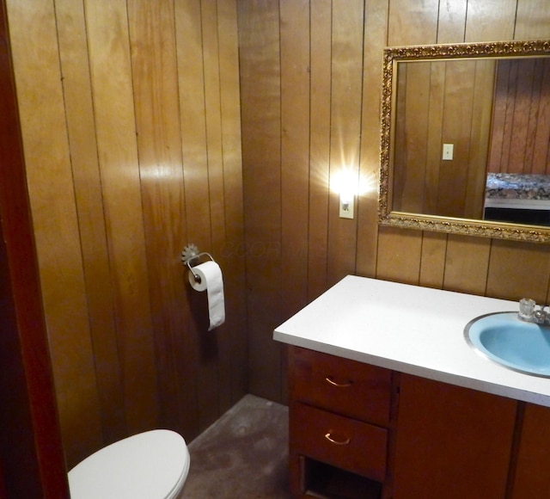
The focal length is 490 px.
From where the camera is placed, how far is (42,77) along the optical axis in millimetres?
1384

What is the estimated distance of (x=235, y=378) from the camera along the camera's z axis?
8.25 feet

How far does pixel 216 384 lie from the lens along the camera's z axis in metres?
2.35

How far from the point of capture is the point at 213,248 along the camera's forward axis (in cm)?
219

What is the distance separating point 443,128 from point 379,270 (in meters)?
0.63

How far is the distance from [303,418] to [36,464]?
53.3 inches

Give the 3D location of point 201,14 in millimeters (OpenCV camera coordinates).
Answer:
(-288, -921, 1923)

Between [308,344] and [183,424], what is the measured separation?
0.91 meters

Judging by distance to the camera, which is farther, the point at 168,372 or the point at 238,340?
the point at 238,340

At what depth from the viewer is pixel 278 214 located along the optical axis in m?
2.27

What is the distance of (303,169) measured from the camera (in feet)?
7.06

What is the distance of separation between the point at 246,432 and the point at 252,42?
178 cm

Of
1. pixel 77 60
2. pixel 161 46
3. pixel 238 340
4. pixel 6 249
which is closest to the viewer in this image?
pixel 6 249

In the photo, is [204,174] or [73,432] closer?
[73,432]

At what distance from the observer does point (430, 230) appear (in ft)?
6.29

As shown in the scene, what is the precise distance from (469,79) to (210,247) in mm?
1218

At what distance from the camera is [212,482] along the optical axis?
6.64ft

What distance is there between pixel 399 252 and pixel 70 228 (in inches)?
49.3

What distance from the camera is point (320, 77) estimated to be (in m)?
2.02

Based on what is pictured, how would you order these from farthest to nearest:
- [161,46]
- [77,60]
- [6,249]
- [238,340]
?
[238,340]
[161,46]
[77,60]
[6,249]

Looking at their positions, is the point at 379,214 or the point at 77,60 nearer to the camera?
the point at 77,60

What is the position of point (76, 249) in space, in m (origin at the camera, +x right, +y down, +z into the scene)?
(-0.63, 0.00, 1.56)

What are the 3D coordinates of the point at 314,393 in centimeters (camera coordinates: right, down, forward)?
(13, 49, 166)
